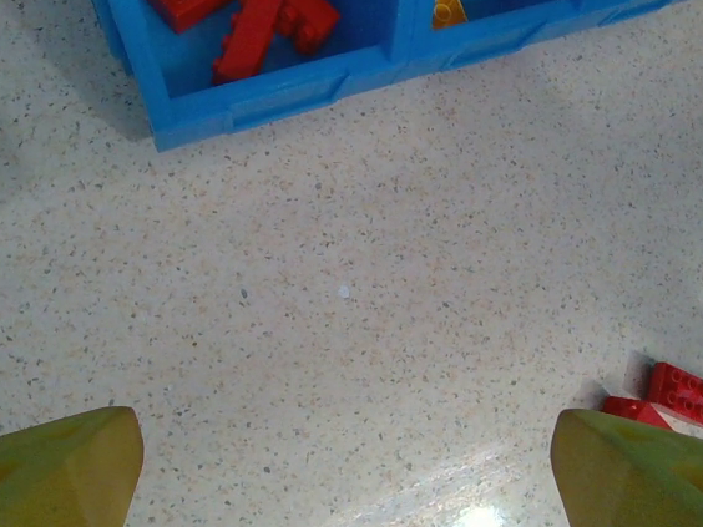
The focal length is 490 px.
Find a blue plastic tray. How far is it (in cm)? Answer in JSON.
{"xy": [375, 55], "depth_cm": 28.3}
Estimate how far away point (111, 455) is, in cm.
8.3
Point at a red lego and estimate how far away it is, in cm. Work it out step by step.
Location: (696, 401)
Endpoints: (679, 417), (698, 378)
Apparent size = sqrt((698 - 679)**2 + (417 - 378)**2) = 43 px
Actual size ~ 3.3 cm
Depth = focal length * actual size / apparent size = 490 * 3.3 / 43 = 37.6 cm
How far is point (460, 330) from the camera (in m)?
0.333
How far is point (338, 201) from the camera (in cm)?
32.2
